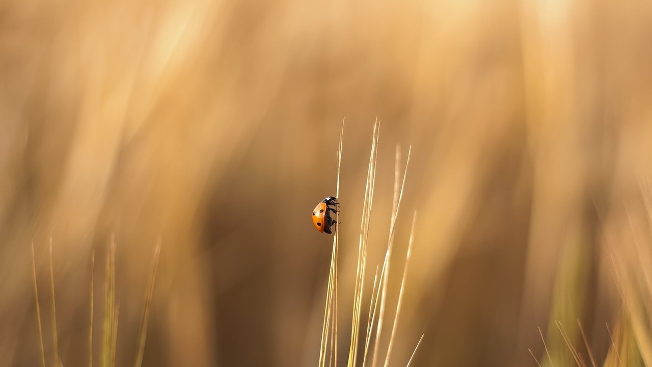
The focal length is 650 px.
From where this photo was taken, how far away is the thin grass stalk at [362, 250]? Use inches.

About 5.1 inches from the camera.

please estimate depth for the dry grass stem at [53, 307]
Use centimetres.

12.0 centimetres or so.

